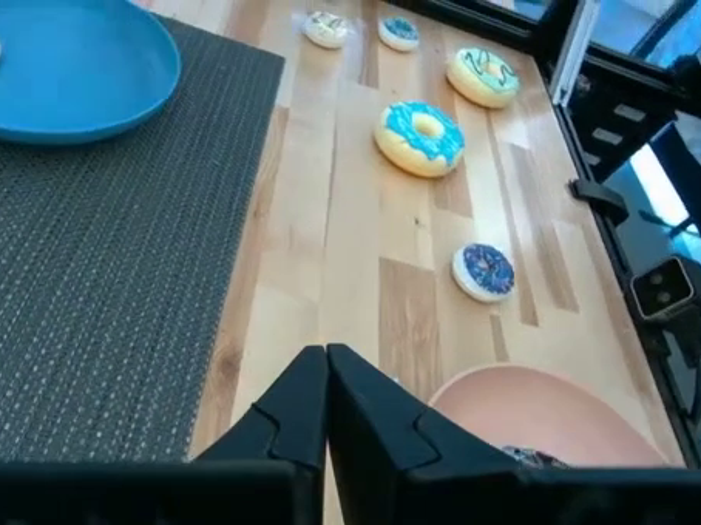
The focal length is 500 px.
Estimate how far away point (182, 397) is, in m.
0.272
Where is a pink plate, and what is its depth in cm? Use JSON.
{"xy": [518, 406], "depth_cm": 32.4}
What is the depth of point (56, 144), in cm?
32.7
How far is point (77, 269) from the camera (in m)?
0.296
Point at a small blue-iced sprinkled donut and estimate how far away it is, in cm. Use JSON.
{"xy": [419, 136], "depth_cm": 43.7}
